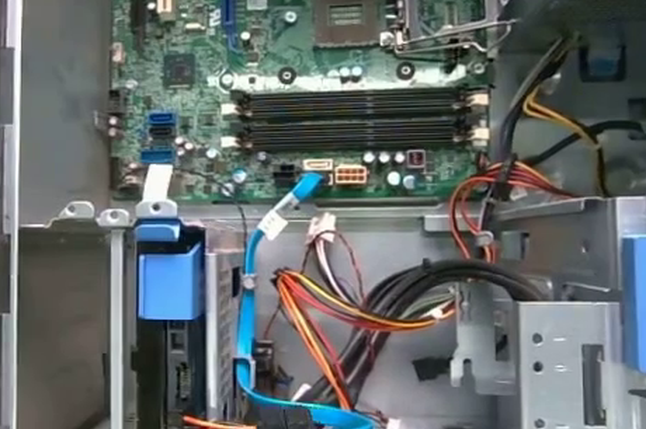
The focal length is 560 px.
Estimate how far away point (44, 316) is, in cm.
29.2
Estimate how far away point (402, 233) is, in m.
0.36
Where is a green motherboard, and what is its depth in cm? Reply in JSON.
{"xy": [304, 28], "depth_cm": 36.3}
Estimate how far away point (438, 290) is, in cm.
34.0
